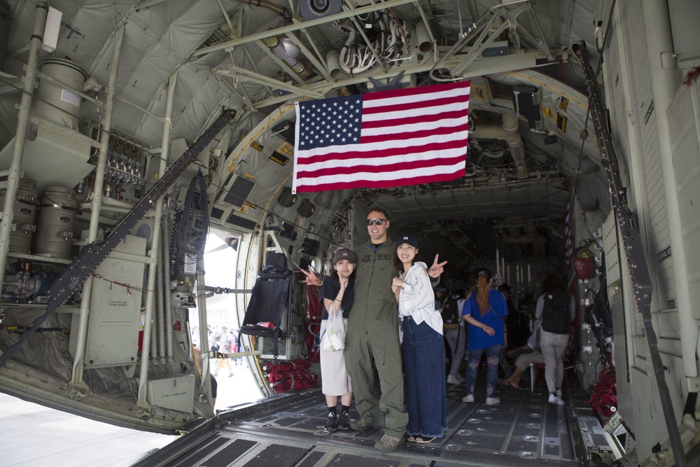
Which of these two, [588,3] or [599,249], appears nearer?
[588,3]

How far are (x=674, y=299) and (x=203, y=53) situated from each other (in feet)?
17.0

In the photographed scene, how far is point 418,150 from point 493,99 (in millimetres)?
1380

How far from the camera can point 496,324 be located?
5.50 metres

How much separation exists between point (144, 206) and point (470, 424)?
399 centimetres

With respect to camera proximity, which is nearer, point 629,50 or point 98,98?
point 629,50

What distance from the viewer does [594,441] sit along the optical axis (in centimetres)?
335

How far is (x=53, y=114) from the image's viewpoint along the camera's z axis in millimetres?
4180

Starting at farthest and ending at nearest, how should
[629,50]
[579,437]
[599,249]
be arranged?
[599,249], [579,437], [629,50]

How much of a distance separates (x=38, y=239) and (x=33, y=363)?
113cm

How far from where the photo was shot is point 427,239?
42.7 feet

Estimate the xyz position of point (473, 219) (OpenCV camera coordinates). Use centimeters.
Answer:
(333, -38, 1198)

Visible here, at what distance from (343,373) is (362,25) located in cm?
398

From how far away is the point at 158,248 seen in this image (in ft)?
17.1

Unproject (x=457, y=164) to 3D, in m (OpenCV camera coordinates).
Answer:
(1.23, -0.79, 5.07)

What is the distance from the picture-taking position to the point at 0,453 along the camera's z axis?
633 cm

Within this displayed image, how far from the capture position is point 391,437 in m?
3.37

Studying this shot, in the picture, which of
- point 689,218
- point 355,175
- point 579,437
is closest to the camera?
point 689,218

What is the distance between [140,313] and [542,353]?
5.01 m

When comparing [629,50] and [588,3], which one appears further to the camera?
[588,3]

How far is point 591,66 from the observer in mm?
4465

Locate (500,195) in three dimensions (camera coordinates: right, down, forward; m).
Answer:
(3.20, -0.80, 9.41)

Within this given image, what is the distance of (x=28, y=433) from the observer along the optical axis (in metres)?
7.48
